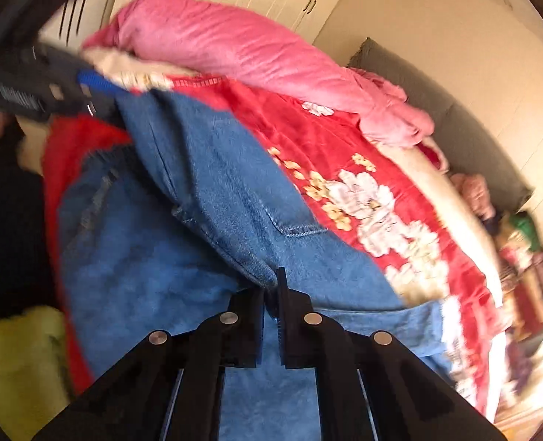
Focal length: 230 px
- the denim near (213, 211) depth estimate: 117 mm
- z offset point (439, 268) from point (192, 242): 160 mm
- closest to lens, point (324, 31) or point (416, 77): point (416, 77)
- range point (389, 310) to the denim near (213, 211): 162 mm
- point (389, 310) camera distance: 164 mm
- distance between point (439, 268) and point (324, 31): 2985 mm
